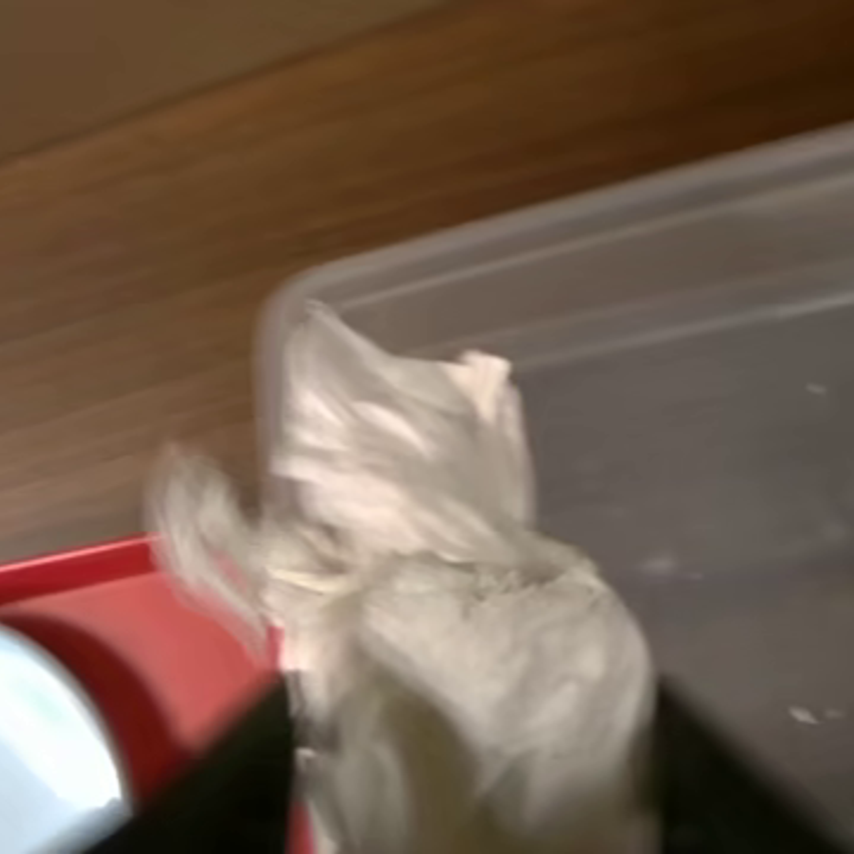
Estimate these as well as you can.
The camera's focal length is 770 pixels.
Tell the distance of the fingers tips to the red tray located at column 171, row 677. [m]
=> The gap is 0.241 m.
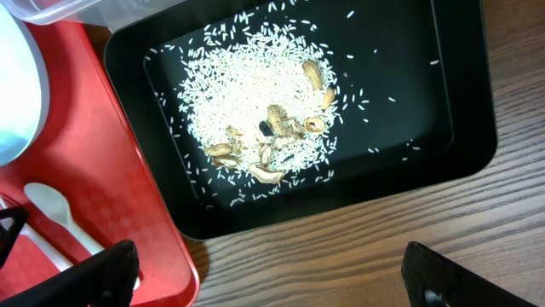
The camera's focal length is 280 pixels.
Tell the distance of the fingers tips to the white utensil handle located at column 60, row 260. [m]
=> The gap is 0.339 m.
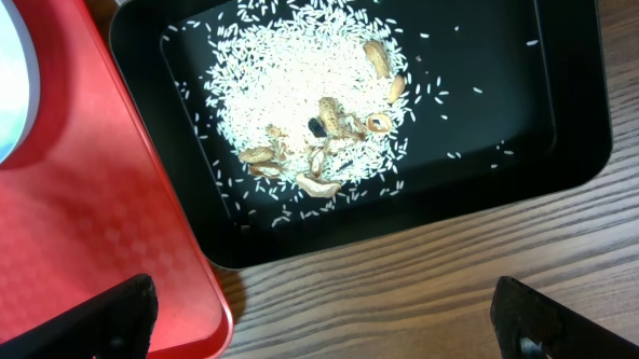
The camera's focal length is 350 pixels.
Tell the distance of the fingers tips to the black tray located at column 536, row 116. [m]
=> The gap is 0.214 m.
